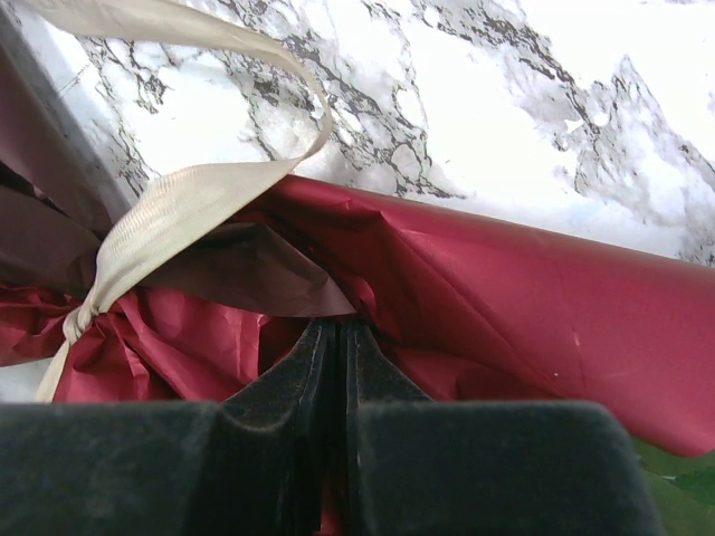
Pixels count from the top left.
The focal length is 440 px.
> Does the point at (x=283, y=107) lie farther from the camera than the point at (x=139, y=346)?
a. Yes b. No
a
> Tell me the distance between the camera and the point at (x=554, y=80).
a. 12.3 inches b. 26.1 inches c. 55.7 inches d. 5.7 inches
d
> For the point at (x=144, y=146) and the point at (x=363, y=249), whose distance to the camera is larger?
a. the point at (x=363, y=249) b. the point at (x=144, y=146)
b
> Can you tell how far the point at (x=663, y=40) is from the camera?
a. 10.5 inches b. 1.6 inches c. 3.0 inches d. 5.6 inches
d
